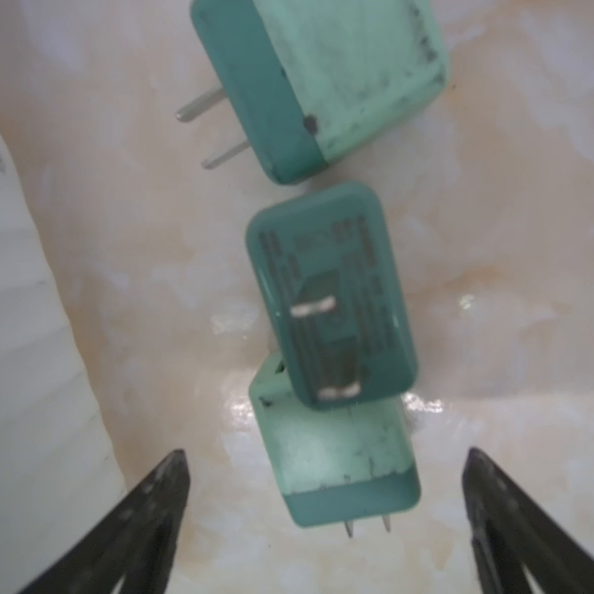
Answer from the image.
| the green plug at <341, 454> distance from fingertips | 0.015 meters |
